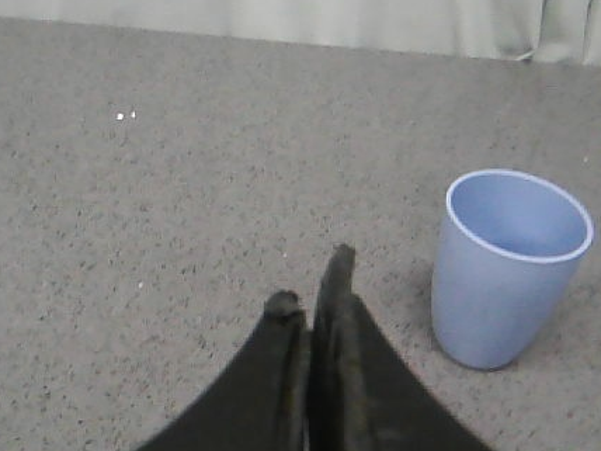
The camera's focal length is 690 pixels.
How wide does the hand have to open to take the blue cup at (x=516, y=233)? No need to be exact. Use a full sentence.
The span of the blue cup at (x=516, y=233) from edge to edge is 7 cm.
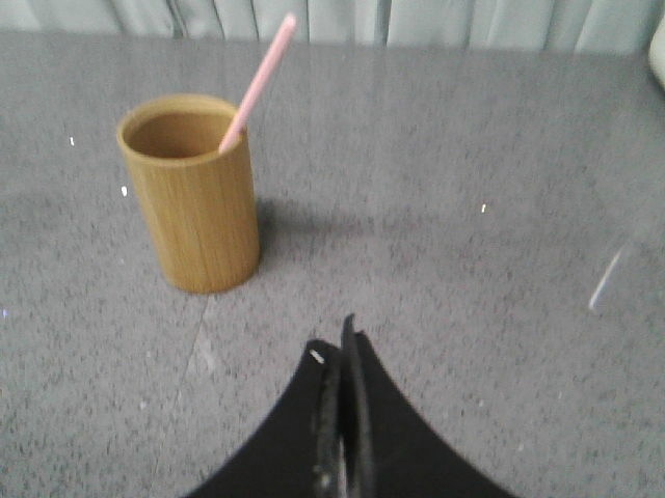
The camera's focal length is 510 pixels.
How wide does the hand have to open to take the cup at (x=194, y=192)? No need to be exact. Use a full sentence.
The span of the cup at (x=194, y=192) from edge to edge is 8 cm.
